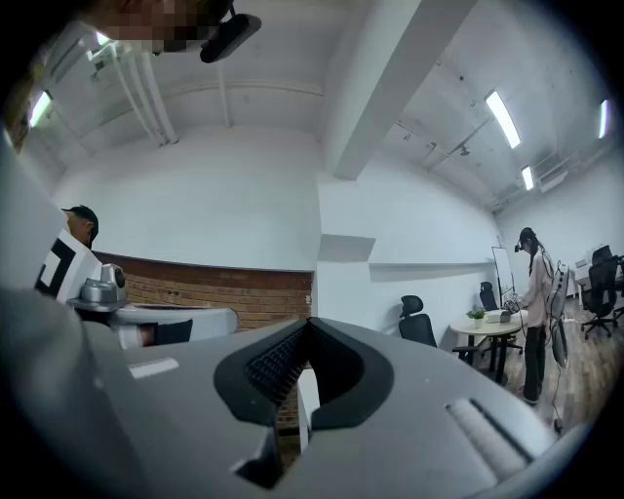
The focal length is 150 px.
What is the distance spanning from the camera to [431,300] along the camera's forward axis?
1.335 m

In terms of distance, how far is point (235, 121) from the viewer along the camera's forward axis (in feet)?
4.288

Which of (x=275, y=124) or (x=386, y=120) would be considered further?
(x=275, y=124)

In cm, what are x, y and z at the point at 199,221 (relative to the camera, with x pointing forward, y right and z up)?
(95.4, -84.3, 19.1)

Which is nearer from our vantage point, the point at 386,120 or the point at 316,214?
the point at 386,120

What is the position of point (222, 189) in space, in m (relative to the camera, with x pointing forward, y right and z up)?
(1.074, -0.729, 0.478)

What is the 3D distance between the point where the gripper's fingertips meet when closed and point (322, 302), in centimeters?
88.6

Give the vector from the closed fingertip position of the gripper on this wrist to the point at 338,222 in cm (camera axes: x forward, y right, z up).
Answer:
(84.6, 19.6, 21.3)

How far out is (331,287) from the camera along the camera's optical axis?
975 mm

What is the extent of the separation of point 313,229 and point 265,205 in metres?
0.427

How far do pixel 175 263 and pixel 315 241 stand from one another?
3.477 feet

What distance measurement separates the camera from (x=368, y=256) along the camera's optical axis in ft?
3.499

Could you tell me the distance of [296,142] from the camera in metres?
1.425

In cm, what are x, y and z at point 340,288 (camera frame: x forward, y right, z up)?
(98.3, 21.1, -29.3)

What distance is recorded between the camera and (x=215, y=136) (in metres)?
1.245

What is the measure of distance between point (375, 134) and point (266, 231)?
0.980 meters

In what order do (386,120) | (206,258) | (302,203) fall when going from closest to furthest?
(386,120), (206,258), (302,203)

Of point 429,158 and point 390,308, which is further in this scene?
point 429,158

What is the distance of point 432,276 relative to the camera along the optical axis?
1438 mm

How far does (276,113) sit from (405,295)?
231.2cm

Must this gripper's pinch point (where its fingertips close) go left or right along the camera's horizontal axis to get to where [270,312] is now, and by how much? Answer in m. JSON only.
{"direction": "left", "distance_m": 0.287}

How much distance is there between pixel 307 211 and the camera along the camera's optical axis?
1.167m

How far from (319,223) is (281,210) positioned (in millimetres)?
361

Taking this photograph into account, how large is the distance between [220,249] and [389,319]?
4.986 ft

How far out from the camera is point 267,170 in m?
1.223

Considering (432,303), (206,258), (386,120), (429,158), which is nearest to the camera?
(386,120)

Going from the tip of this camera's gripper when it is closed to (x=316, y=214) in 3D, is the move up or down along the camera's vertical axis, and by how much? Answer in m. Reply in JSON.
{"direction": "up", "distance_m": 0.283}
